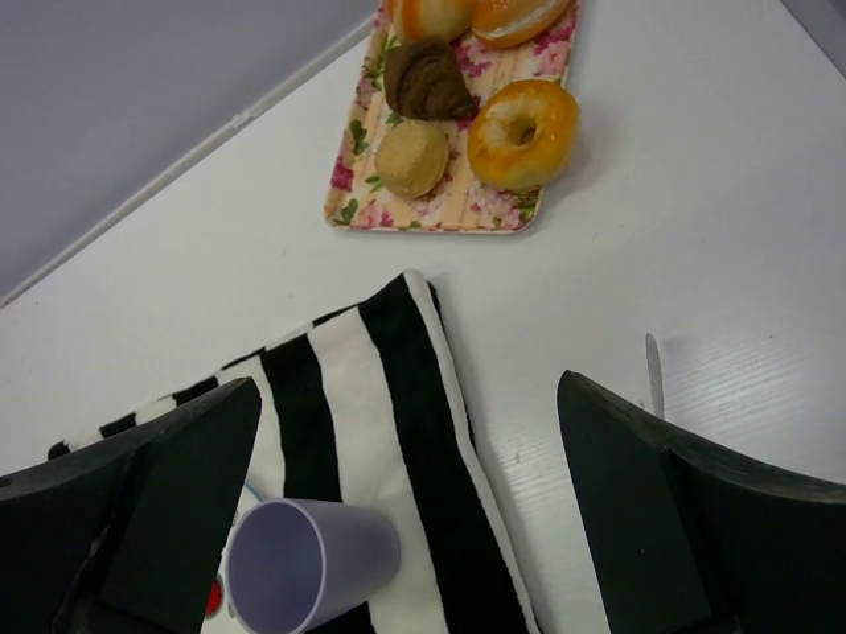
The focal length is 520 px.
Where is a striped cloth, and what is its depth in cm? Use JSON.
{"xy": [332, 383], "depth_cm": 44.5}
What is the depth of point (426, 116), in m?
0.453
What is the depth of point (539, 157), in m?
0.364
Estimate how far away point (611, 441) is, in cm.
10.7
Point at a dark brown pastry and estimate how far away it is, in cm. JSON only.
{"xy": [426, 82], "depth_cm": 44.1}
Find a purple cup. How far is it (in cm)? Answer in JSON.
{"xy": [311, 569], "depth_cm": 36.2}
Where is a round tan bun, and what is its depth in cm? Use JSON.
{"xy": [411, 159], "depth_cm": 42.5}
